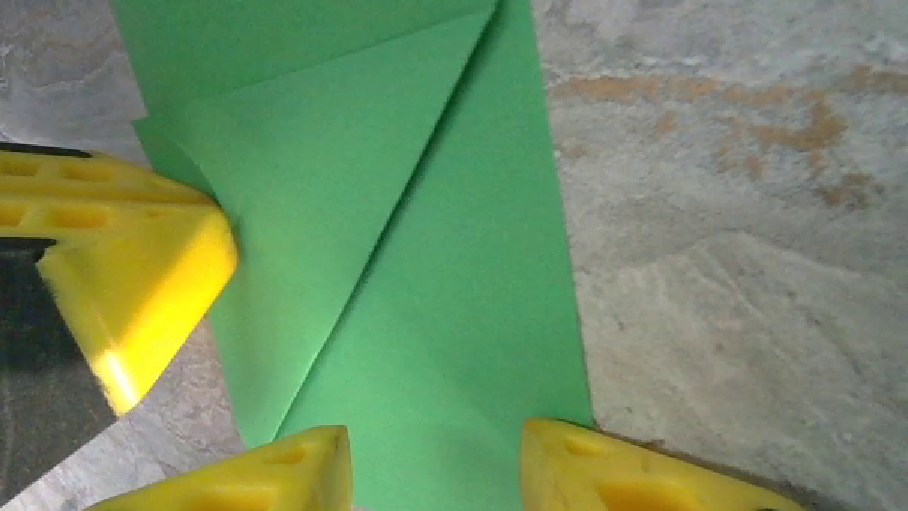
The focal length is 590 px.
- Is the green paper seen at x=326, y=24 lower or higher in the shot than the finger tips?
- In the shot, the green paper seen at x=326, y=24 appears higher than the finger tips.
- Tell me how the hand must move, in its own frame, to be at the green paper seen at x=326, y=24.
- Go 1.8 cm to the left, 6.1 cm up and 3.2 cm forward.
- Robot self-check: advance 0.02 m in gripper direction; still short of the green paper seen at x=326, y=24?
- Yes.
